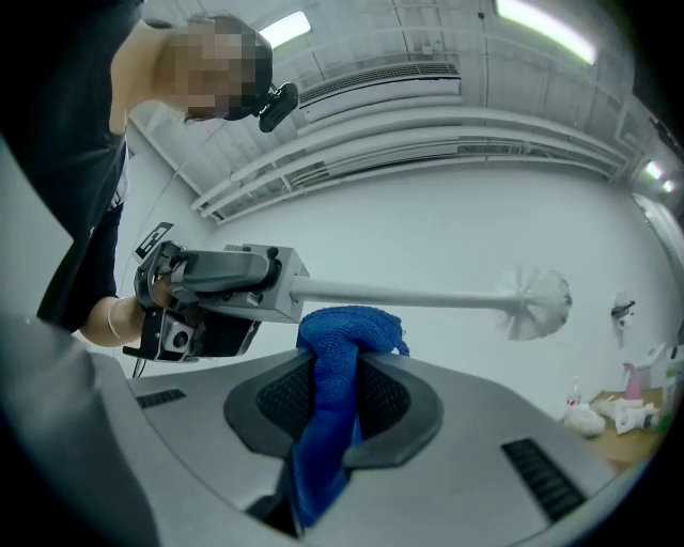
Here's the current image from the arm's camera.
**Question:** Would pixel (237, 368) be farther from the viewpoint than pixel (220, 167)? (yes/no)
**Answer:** no

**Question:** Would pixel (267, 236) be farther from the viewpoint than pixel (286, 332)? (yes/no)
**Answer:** yes

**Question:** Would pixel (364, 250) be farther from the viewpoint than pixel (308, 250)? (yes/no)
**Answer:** no

